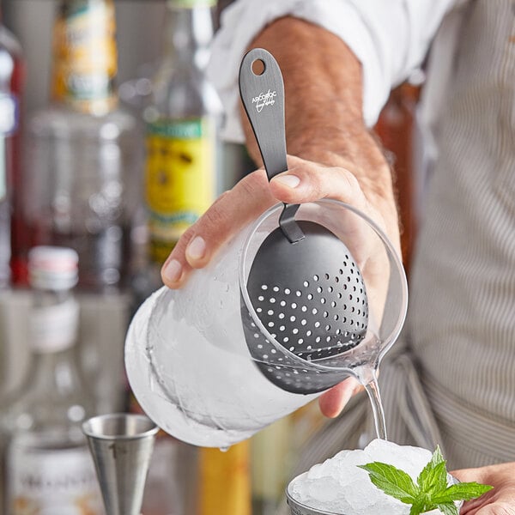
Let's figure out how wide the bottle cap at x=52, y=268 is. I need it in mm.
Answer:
30mm
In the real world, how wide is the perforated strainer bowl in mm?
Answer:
74mm, roughly.
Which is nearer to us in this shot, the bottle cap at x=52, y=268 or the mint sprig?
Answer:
The mint sprig, I think.
